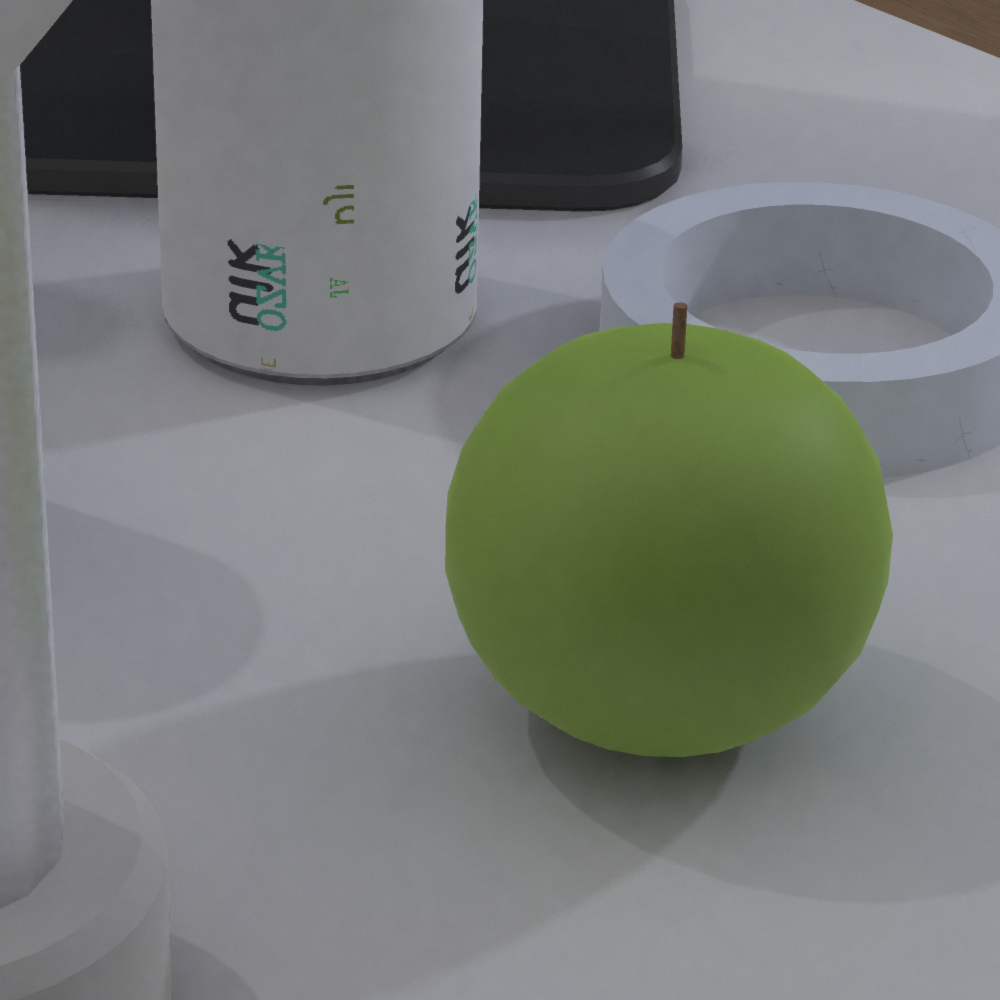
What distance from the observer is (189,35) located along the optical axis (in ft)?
2.230

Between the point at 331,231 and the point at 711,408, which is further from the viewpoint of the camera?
the point at 331,231

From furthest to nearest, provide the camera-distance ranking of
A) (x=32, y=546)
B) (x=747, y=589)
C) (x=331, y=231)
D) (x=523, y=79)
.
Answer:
1. (x=523, y=79)
2. (x=331, y=231)
3. (x=747, y=589)
4. (x=32, y=546)

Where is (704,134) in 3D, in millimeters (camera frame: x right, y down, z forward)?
(55, -98, 841)

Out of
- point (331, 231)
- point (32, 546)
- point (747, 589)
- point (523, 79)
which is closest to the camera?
point (32, 546)

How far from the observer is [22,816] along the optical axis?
1.599 ft

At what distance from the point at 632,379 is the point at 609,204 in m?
0.240

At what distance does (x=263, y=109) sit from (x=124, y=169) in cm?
12.4

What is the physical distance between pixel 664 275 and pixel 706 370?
0.168m

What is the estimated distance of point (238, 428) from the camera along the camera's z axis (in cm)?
69.7

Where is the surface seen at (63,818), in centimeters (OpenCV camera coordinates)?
(-7.1, 5.2, 51.0)

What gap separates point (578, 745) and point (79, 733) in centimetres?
9.4

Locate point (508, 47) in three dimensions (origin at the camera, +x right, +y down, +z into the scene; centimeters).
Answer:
(0.2, -12.4, 86.5)

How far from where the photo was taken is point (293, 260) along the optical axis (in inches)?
27.36

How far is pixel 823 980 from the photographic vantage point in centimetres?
53.6

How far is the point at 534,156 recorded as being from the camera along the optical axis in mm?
803

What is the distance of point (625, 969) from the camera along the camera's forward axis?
53.8 centimetres

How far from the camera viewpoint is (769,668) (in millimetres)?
556

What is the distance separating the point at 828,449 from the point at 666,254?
6.85 inches

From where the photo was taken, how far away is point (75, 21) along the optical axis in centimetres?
87.4

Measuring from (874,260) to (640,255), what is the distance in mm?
64

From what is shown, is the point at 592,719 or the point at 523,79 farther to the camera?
the point at 523,79

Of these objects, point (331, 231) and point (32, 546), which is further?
point (331, 231)
